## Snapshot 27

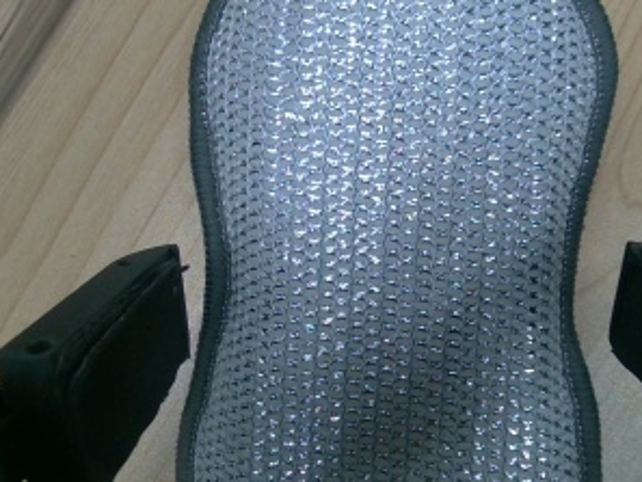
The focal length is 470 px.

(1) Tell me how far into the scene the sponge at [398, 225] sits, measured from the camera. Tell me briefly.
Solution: The sponge at [398, 225] is at a depth of 0.103 m.
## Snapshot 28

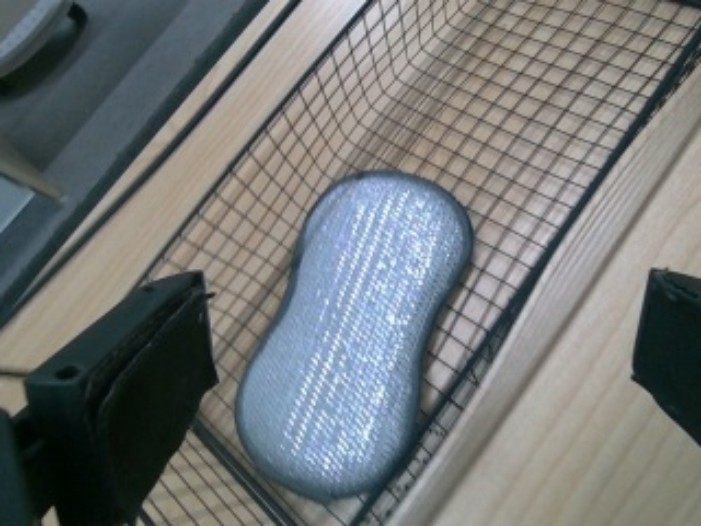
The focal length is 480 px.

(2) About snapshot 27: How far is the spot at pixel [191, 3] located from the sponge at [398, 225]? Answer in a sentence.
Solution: The actual distance between the spot at pixel [191, 3] and the sponge at [398, 225] is close to 0.083 m.
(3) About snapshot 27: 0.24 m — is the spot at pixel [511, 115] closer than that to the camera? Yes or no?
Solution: yes
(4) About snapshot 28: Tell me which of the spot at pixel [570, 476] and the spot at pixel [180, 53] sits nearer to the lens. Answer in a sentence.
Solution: Comparing the spot at pixel [570, 476] and the spot at pixel [180, 53], the smaller distance from the camera belongs to the spot at pixel [570, 476].
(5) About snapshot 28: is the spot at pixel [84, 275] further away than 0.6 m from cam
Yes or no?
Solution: no
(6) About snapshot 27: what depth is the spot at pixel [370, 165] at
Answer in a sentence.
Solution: In camera coordinates, the spot at pixel [370, 165] has a depth of 0.103 m.
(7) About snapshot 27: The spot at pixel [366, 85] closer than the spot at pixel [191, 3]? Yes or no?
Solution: yes
